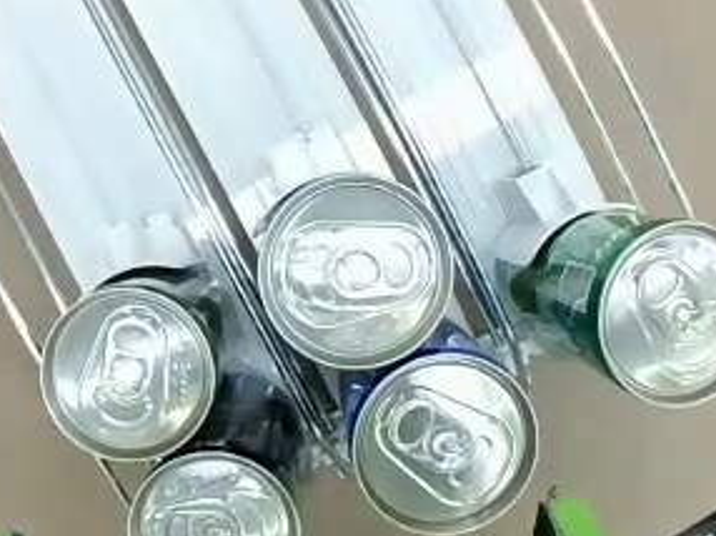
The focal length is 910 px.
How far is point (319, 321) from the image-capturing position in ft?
0.79

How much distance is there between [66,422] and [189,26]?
182 mm

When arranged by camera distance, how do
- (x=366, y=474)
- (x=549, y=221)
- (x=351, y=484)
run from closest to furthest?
(x=366, y=474), (x=549, y=221), (x=351, y=484)

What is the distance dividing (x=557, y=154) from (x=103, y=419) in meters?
0.22

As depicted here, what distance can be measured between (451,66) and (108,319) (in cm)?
18.8

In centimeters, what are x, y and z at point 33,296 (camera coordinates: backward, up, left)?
(-37.4, -1.2, 13.9)

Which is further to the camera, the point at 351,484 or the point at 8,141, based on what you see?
the point at 351,484

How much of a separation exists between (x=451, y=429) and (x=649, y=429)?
0.19 metres

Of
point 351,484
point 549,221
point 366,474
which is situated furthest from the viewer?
point 351,484

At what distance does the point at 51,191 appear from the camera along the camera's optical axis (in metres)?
0.36

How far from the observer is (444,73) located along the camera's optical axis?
1.216ft

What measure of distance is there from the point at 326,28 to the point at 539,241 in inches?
4.80

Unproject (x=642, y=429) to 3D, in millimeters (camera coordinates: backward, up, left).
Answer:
(-397, -72, -131)

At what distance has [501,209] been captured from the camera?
37.5 cm

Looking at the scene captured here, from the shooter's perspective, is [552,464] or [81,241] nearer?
[81,241]

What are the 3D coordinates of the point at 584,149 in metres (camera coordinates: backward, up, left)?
(-0.382, 0.051, -0.098)

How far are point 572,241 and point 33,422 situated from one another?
243 millimetres

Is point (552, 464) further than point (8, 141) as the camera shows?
Yes

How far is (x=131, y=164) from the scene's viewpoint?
0.37 meters

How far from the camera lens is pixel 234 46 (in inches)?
14.34

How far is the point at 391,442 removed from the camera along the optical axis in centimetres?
24.4

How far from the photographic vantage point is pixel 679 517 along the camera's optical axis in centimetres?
40.3

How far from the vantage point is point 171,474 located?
261mm
